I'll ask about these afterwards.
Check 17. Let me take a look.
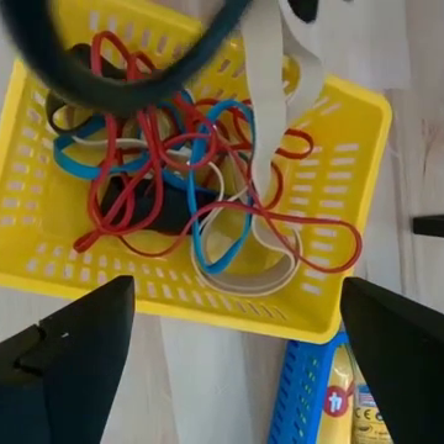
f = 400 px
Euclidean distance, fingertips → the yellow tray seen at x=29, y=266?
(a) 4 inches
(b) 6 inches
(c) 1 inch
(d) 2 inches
(a)
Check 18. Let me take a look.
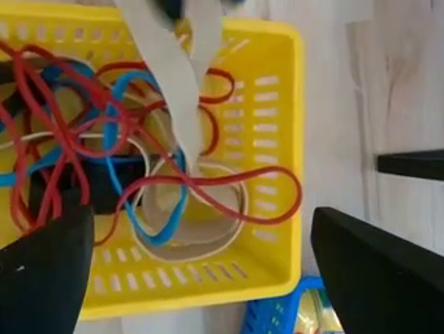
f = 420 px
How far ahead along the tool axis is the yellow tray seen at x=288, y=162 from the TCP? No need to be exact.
3 inches.
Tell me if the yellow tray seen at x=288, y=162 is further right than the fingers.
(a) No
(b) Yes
(b)
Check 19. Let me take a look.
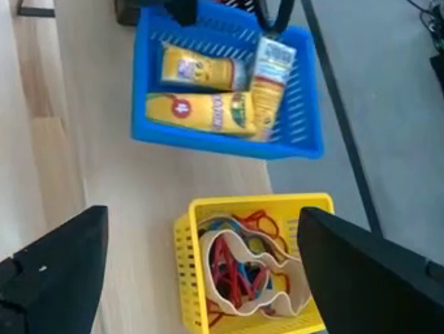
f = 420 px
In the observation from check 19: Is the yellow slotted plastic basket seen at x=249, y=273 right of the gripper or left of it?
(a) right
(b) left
(a)
